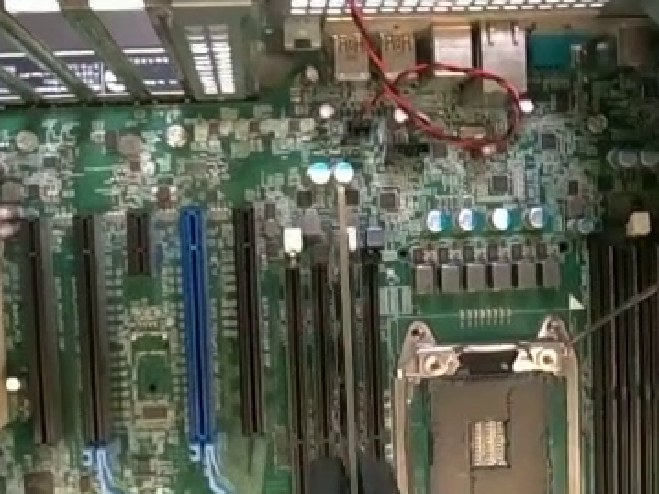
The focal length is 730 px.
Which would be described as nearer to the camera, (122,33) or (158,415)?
(122,33)

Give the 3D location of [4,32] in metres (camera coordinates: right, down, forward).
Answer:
(-0.088, -0.058, 0.193)

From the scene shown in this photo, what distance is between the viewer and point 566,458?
0.302 meters

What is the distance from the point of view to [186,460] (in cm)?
28.6

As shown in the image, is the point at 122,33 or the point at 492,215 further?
the point at 492,215

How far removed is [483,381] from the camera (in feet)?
0.974

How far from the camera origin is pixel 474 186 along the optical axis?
0.300 meters

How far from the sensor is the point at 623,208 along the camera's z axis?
0.302 m

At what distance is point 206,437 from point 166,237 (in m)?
0.081

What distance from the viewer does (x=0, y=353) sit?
0.274 meters

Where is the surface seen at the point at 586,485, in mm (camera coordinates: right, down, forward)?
(108, 100, 303)

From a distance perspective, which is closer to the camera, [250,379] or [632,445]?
[250,379]

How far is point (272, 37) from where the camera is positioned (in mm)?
273

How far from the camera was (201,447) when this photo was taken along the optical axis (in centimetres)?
27.6

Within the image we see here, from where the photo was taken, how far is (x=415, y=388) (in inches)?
11.62

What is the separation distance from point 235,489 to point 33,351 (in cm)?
9.7

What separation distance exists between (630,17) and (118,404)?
9.70 inches

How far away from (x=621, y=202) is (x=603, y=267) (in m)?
0.027

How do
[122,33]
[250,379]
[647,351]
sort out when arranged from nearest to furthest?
[122,33], [250,379], [647,351]

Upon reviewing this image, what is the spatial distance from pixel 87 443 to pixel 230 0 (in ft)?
0.588

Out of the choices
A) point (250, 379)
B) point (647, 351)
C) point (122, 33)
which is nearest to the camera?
point (122, 33)

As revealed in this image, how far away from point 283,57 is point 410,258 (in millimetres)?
94

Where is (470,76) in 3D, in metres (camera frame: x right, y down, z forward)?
(0.052, -0.063, 0.272)
